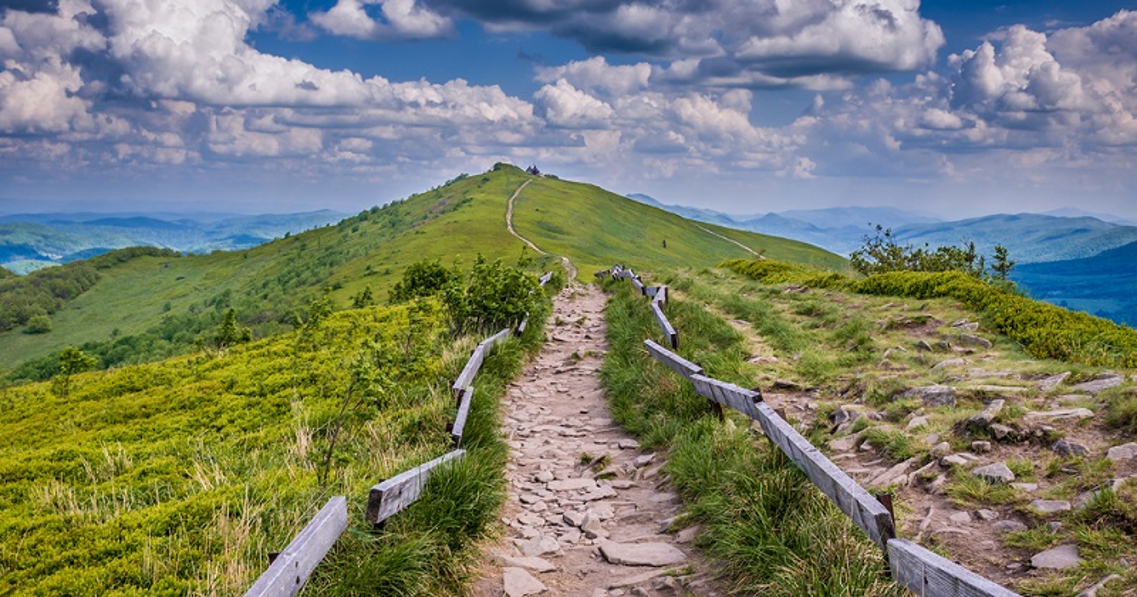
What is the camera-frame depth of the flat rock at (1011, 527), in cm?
519.1
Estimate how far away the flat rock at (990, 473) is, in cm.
596.1
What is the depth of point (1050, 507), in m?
5.250
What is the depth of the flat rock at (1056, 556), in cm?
461.1
